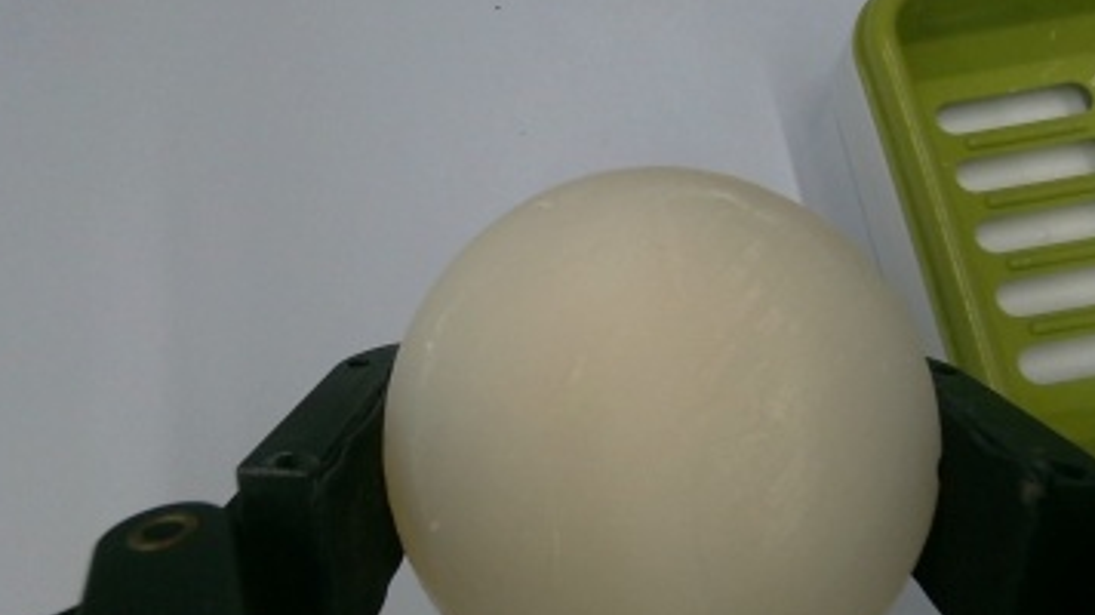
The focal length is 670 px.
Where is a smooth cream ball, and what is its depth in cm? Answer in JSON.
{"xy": [662, 450], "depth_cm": 6.8}
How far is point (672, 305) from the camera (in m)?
0.067
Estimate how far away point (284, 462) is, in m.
0.068
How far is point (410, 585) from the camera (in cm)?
16.6
